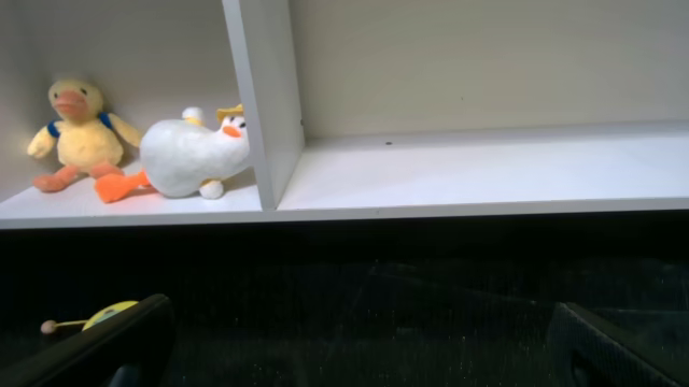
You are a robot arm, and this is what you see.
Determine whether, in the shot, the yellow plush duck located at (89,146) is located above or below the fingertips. above
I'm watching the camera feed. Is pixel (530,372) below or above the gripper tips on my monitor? below
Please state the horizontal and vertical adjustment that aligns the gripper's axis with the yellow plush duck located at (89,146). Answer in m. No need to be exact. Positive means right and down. -0.30, 0.07
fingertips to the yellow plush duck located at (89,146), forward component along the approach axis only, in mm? 309
